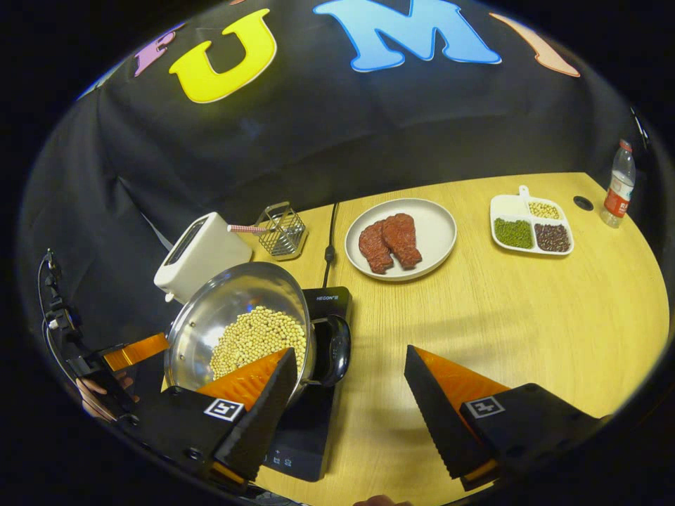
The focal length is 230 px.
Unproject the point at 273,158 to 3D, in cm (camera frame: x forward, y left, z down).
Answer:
(51.3, 16.4, -27.2)

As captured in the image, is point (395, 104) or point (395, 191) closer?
point (395, 104)

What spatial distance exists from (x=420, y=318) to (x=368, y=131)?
0.442 metres

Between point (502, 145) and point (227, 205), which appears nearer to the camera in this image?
point (502, 145)

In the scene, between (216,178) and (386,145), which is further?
(216,178)

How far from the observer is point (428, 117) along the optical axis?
37.9 centimetres

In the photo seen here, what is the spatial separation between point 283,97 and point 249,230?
1.155 ft

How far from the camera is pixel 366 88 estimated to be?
1.152ft

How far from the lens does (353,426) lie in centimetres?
21.0

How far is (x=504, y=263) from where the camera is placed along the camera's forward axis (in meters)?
0.284

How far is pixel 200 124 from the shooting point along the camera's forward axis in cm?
43.0

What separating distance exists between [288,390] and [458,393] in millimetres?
96

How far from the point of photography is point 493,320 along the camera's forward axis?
23.7 centimetres

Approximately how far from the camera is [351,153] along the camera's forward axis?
1.589 feet

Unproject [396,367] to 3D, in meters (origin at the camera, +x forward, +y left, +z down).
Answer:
(0.255, -0.076, 0.170)

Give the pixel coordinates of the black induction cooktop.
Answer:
(310,429)

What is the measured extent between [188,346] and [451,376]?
0.379 meters

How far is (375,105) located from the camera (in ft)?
1.254
